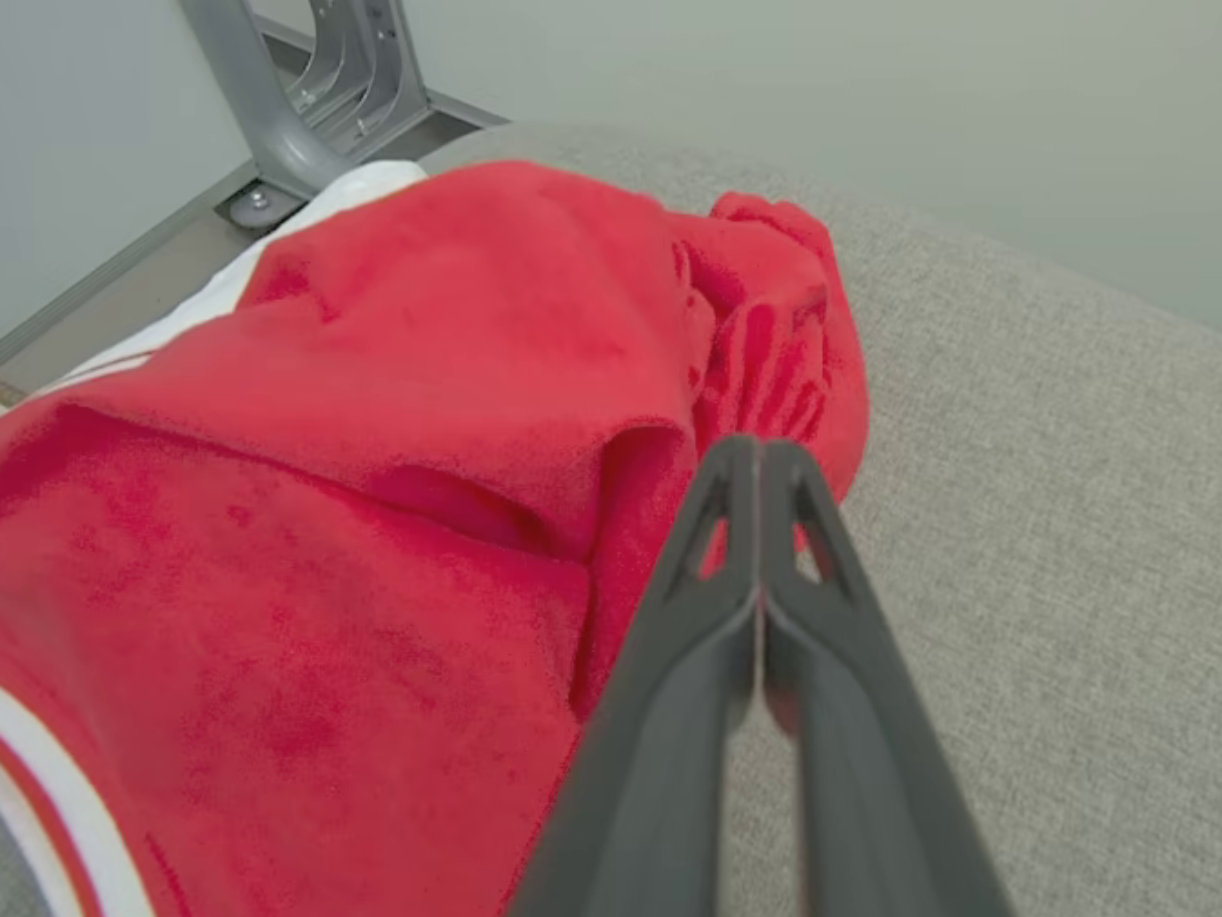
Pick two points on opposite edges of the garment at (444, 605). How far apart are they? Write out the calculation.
Actual size ≈ 20.5 cm
Endpoints: (33, 869), (856, 343)
Size in the image = sqrt((856 - 33)^2 + (869 - 343)^2) = 977 px
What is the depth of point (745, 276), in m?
0.21
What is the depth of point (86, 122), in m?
0.56
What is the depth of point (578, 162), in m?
0.32
